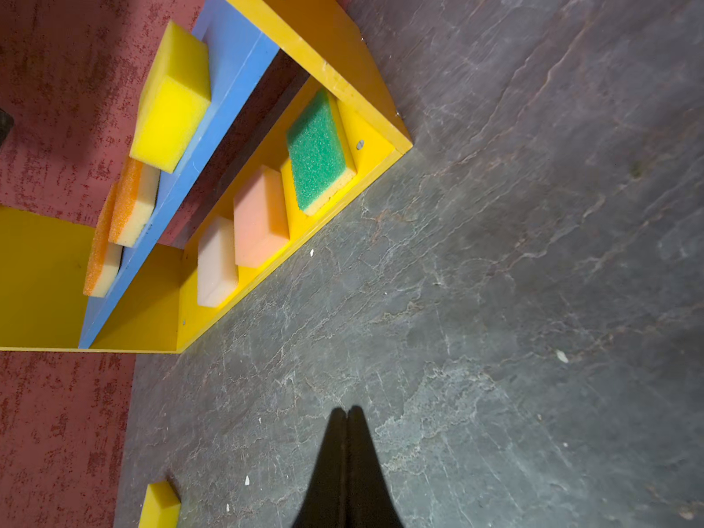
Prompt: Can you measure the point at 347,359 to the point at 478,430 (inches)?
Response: 4.5 inches.

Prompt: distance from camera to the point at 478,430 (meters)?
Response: 0.183 meters.

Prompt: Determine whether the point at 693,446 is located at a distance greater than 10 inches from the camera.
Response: Nope.

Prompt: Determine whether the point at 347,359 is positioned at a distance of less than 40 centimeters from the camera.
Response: Yep.

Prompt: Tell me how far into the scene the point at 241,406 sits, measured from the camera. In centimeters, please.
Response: 36.0 centimeters.

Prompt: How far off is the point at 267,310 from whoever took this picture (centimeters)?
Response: 36.3 centimeters.

